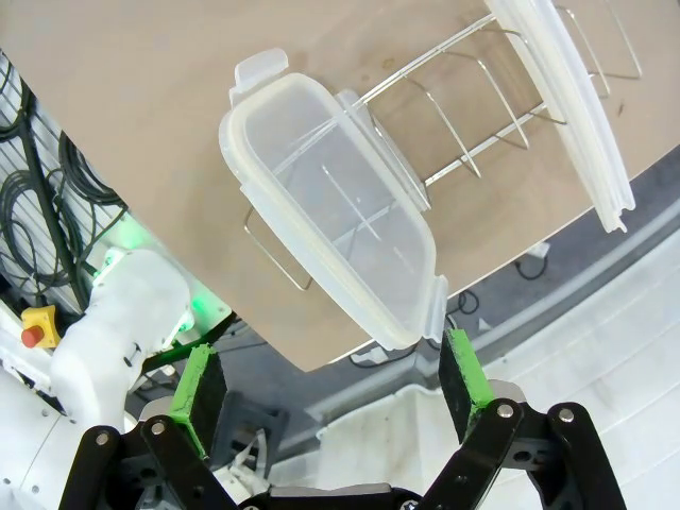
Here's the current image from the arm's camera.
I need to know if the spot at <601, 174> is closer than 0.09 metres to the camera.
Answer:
Nope.
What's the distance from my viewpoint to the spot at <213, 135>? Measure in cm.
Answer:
32.0 centimetres.
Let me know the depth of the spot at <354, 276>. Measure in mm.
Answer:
208 millimetres.
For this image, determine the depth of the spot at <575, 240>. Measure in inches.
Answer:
50.6 inches.
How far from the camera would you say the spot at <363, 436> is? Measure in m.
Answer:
1.561 metres.
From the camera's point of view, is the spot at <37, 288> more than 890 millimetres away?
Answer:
Nope.
